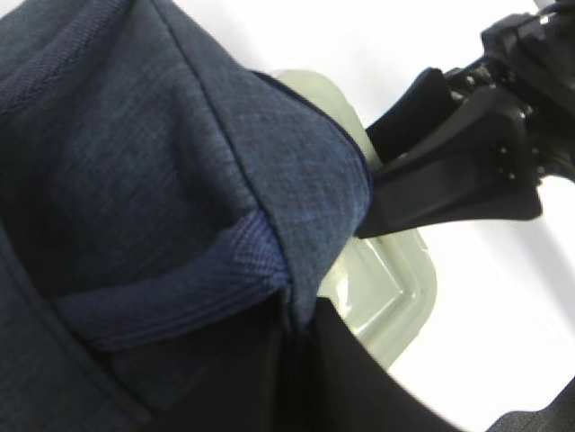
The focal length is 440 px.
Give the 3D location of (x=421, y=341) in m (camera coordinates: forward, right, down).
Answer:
(0.359, 0.109, 0.113)

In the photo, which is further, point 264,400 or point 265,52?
point 265,52

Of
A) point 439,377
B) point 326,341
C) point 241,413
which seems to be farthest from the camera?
point 439,377

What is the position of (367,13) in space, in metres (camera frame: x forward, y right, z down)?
(0.474, 0.085, -0.199)

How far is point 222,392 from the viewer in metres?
0.072

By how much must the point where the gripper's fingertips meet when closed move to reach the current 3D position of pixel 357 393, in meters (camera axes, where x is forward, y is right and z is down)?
(-0.047, 0.009, -0.004)

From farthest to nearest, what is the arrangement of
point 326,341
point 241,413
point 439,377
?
point 439,377
point 326,341
point 241,413

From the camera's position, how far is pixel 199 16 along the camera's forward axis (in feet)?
1.266

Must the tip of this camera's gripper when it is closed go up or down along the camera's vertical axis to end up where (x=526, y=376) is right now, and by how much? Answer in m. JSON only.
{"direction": "down", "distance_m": 0.118}

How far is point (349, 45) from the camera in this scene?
1.468 ft

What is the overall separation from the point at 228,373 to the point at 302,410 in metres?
0.027

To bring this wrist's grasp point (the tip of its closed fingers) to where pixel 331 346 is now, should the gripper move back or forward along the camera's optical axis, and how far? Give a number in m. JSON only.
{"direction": "back", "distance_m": 0.030}

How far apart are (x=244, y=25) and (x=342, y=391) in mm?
381

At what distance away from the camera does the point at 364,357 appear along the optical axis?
0.283ft

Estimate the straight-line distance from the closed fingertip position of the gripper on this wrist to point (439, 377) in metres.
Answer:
0.284

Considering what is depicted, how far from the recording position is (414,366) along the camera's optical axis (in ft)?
1.147

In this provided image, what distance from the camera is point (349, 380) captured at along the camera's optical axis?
0.078 m

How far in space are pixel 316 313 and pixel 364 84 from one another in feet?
1.207

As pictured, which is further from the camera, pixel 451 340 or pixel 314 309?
pixel 451 340

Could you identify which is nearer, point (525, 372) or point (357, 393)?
point (357, 393)

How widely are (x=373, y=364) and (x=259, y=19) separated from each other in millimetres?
384

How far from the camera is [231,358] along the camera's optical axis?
0.085m

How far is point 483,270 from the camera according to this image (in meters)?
0.415

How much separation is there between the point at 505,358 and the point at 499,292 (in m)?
0.059

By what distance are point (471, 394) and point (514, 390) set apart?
0.048m

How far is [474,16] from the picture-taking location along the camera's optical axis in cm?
54.1

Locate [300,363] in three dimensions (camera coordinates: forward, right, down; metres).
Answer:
(0.098, 0.003, 0.036)
